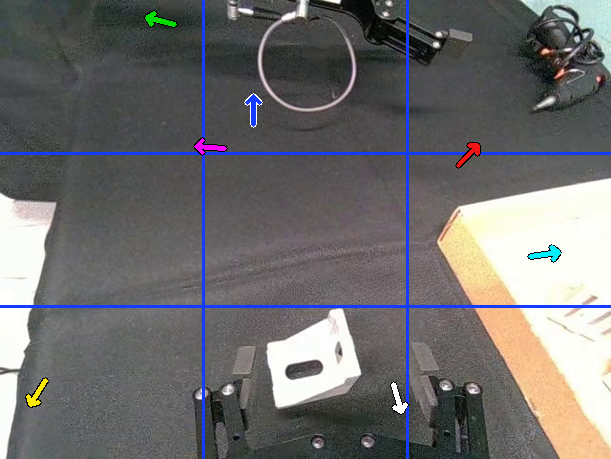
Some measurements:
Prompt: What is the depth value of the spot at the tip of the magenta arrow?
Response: 31.5 cm

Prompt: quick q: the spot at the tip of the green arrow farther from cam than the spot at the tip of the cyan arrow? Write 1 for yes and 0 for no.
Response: 1

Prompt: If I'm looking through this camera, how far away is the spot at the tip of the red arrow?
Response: 35.0 cm

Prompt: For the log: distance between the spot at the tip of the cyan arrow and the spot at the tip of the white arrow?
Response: 17.8 cm

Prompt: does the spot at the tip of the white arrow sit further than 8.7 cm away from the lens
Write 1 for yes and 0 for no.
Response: 1

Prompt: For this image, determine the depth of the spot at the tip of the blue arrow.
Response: 36.1 cm

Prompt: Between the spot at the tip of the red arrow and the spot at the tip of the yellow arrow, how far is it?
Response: 38.3 cm

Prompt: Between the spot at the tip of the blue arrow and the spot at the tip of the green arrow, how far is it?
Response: 18.6 cm

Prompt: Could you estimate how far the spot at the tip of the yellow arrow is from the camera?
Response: 19.5 cm

